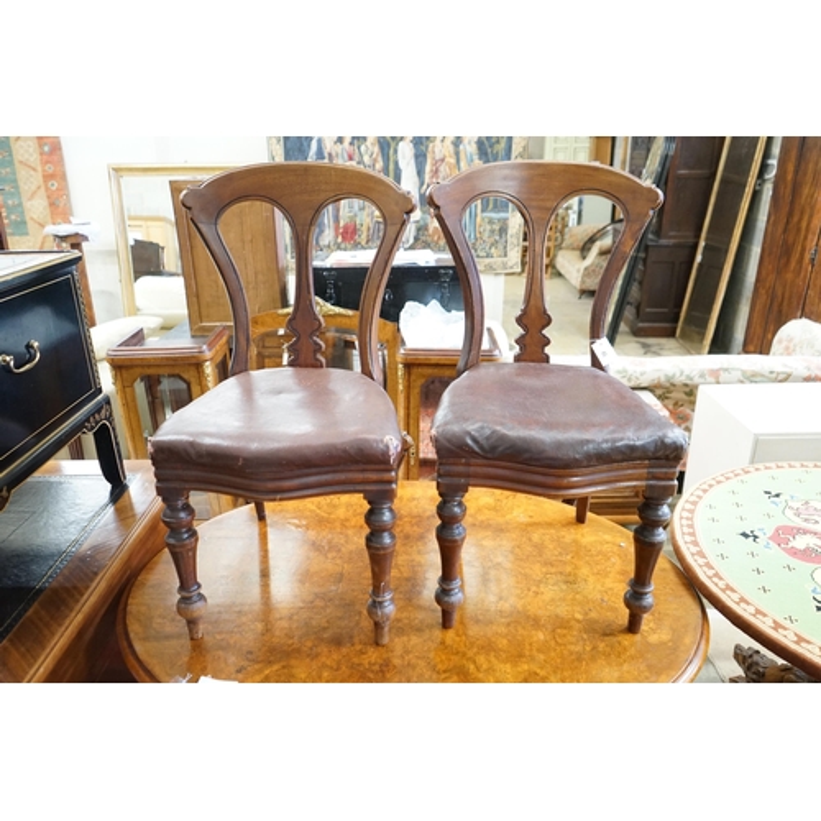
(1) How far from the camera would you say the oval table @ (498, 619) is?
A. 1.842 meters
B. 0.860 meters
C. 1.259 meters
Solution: A. 1.842 meters
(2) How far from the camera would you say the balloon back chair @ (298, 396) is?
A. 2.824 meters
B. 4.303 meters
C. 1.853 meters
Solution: C. 1.853 meters
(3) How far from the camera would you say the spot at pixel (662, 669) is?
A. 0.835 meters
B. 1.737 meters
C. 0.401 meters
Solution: B. 1.737 meters
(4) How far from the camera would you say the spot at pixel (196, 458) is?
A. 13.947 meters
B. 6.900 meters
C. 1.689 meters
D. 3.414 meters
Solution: C. 1.689 meters
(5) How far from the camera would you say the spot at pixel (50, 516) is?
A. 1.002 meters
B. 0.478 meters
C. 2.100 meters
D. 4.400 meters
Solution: C. 2.100 meters
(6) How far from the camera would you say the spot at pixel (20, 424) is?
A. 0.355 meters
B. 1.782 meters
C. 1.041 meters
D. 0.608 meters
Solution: B. 1.782 meters
